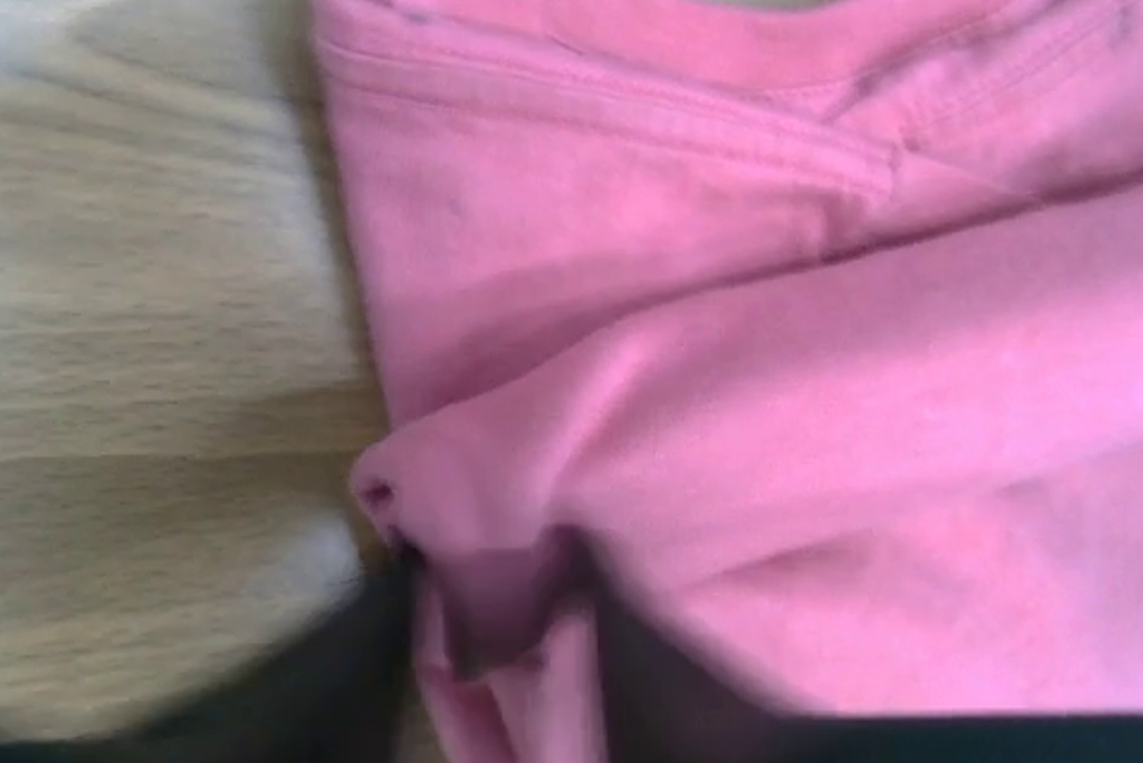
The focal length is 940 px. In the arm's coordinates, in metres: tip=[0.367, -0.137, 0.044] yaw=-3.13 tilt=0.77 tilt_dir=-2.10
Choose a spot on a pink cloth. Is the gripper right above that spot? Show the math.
Pink cloth: at (869, 304)
Spot straight below the gripper: (501, 538)
Gap right in the picture: about 0.073 m
Gap up in the picture: about 0.034 m
Picture right, in the arm's axes = (cos(yaw), sin(yaw)) = (cos(-3.13), sin(-3.13)) = (-1.000, -0.012)
Picture up, in the arm's axes = (-sin(yaw), cos(yaw)) = (0.012, -1.000)
Move = gap right * picture right + gap up * picture up = 0.073 * (-1.000, -0.012) + 0.034 * (0.012, -1.000) = (-0.073, -0.035) m
Target = tip + move = (0.367, -0.137) + (-0.073, -0.035) = (0.294, -0.172) m
Length of the move = sqrt((-0.073)^2 + (-0.035)^2) = 0.081 m
Lined up (within 0.02 m)? 0.081 >= 0.02, so no
